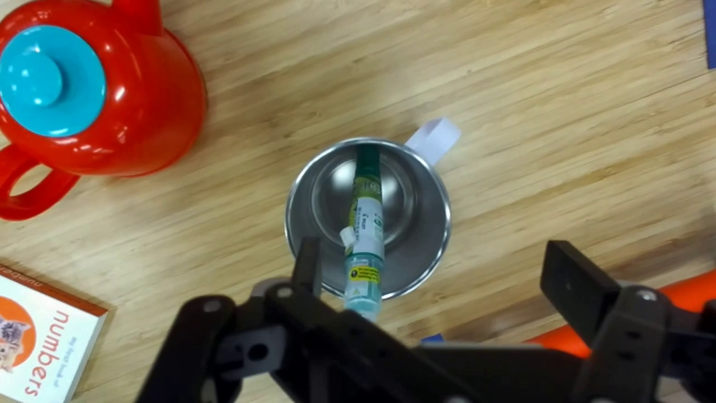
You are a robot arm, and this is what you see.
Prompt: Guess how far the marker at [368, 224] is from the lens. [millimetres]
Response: About 228 millimetres.

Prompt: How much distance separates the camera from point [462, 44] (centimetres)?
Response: About 29.4 centimetres.

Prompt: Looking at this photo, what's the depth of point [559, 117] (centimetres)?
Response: About 30.1 centimetres.

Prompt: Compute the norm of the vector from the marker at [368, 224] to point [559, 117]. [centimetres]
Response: About 17.6 centimetres.

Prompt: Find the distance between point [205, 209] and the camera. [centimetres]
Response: About 31.0 centimetres.

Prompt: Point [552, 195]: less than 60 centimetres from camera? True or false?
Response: True.

